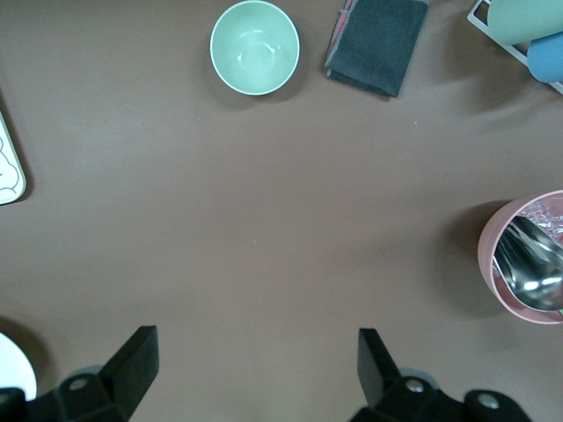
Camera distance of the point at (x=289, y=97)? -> Depth: 20.5 in.
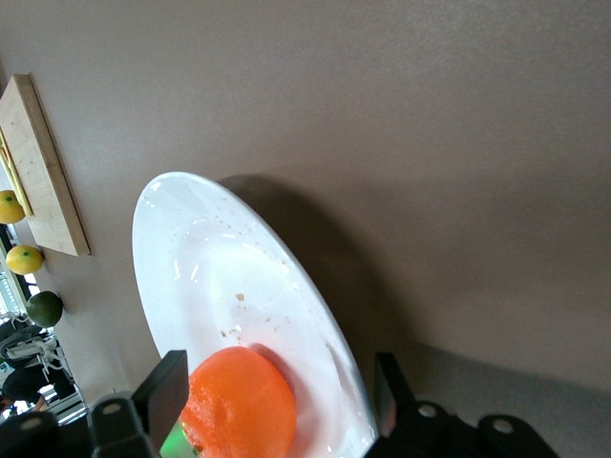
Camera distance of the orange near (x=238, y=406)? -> Depth: 7.8 in.
